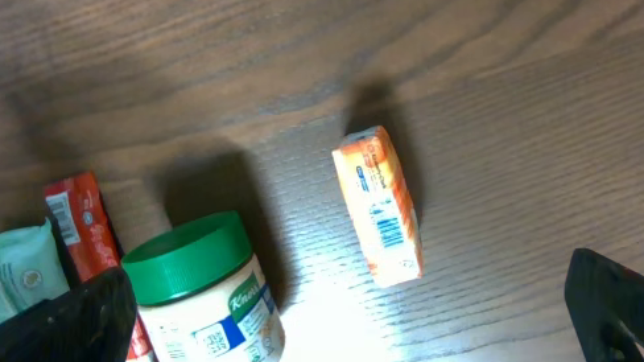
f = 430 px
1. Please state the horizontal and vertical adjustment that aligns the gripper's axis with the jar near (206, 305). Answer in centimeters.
Move the gripper 6.5 cm left and 9.0 cm down.
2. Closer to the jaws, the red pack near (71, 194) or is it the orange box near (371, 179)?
The orange box is closer.
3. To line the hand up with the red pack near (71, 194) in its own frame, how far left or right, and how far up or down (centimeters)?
Shift 16.8 cm left and 7.1 cm down.
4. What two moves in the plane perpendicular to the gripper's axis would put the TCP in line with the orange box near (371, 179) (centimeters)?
Shift 1.5 cm right and 3.2 cm down.
